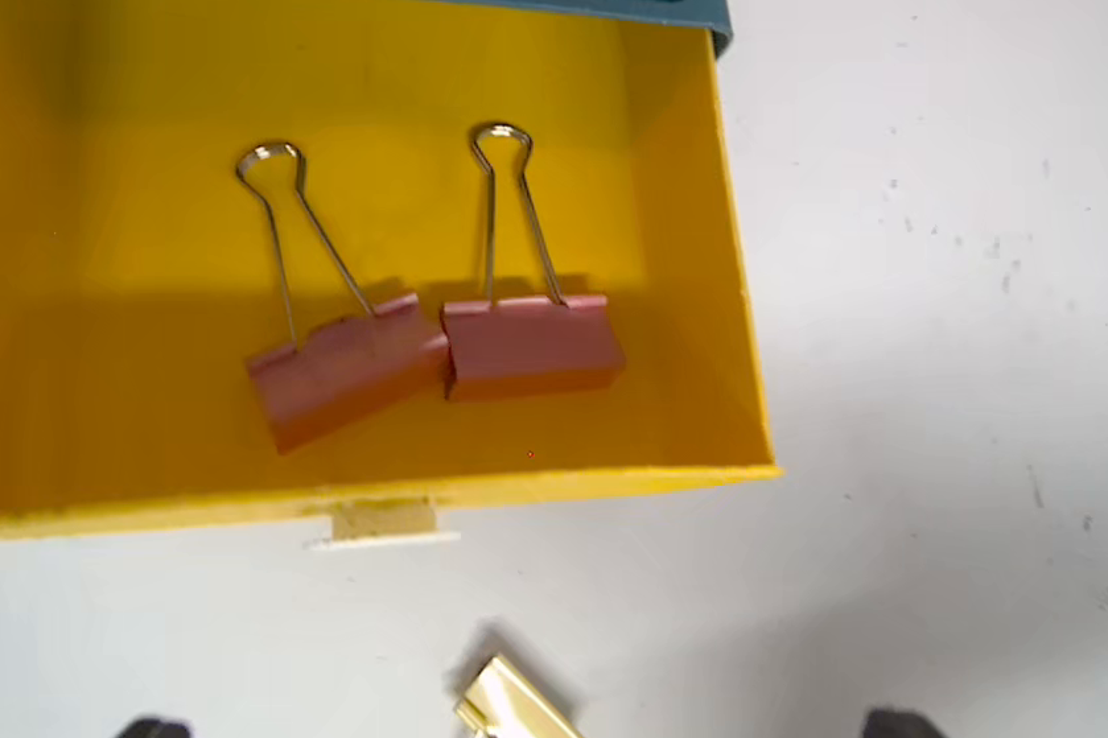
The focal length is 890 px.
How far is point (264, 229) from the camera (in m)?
0.258
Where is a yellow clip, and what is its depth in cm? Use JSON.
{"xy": [506, 712], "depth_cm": 36.3}
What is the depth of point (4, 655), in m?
0.338
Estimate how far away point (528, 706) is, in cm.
36.3
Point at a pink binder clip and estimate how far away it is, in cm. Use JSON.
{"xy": [532, 343], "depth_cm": 25.5}
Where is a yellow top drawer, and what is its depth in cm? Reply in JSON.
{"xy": [110, 300], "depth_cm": 24.2}
